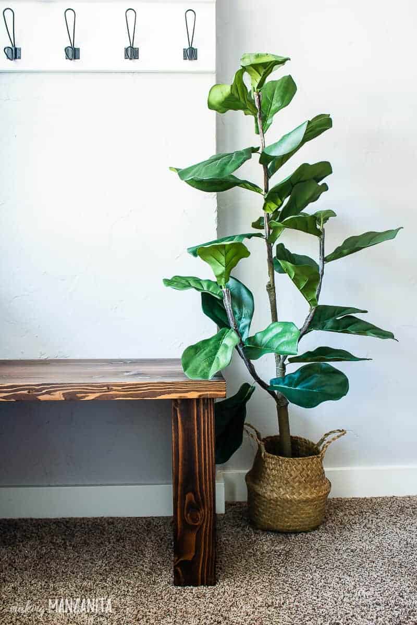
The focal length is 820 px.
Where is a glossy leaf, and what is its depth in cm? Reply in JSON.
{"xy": [216, 165], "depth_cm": 193.8}
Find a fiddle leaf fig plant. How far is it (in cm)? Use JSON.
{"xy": [279, 262], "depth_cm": 196.6}
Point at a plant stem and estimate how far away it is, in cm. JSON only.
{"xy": [271, 294], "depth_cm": 212.6}
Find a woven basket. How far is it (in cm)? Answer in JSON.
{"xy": [287, 483], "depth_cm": 211.3}
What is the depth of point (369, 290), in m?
2.379
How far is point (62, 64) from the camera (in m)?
2.184
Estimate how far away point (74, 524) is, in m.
2.231
